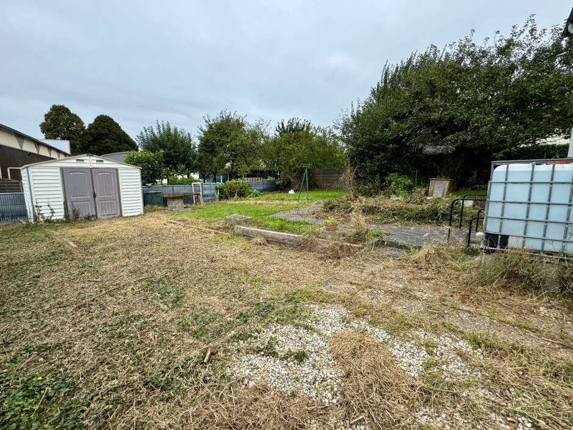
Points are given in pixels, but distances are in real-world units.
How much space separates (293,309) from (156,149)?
1831 cm

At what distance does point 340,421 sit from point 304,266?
2674mm

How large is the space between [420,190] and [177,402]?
10487 millimetres

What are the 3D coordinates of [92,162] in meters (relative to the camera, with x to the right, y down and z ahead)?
(-6.85, -1.87, 8.49)

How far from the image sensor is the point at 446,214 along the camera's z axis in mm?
7044

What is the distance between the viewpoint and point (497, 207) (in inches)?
133

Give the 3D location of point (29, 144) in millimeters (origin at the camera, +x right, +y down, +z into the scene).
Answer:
(-16274, -4424, 15126)

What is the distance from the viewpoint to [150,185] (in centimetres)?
1291

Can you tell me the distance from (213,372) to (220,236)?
14.4 ft

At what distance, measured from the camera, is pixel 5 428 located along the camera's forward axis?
1.39m

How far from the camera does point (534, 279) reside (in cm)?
300

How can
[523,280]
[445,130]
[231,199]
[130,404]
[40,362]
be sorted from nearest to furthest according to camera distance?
[130,404] < [40,362] < [523,280] < [445,130] < [231,199]

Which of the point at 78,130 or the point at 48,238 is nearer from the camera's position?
the point at 48,238

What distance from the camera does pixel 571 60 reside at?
411 inches

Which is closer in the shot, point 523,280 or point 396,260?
point 523,280

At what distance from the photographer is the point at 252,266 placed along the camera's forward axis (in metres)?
4.11

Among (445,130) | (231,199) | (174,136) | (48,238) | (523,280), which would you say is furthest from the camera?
(174,136)

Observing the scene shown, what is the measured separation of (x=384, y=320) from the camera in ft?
8.35

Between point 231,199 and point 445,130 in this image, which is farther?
point 231,199

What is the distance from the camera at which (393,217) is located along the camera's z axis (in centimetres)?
756

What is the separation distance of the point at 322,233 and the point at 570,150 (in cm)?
677

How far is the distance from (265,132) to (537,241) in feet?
67.1

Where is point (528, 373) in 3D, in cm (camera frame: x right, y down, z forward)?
(177, 116, 182)
